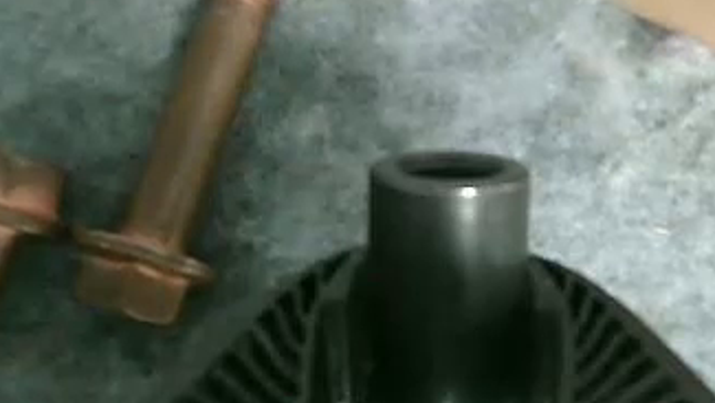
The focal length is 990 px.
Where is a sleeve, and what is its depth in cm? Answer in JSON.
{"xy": [447, 227], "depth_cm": 10.9}
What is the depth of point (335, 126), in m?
0.149
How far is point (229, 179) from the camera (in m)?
0.145
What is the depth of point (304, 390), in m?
0.096
